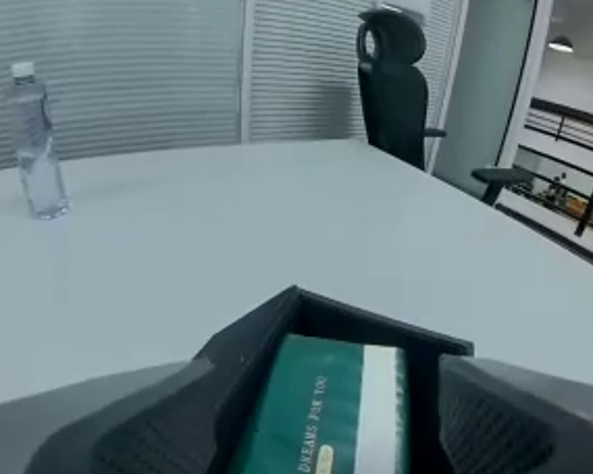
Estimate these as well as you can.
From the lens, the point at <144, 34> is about 78.9 cm away.
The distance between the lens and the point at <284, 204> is 53.3 cm.
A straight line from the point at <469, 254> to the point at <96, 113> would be 105.2 cm long.
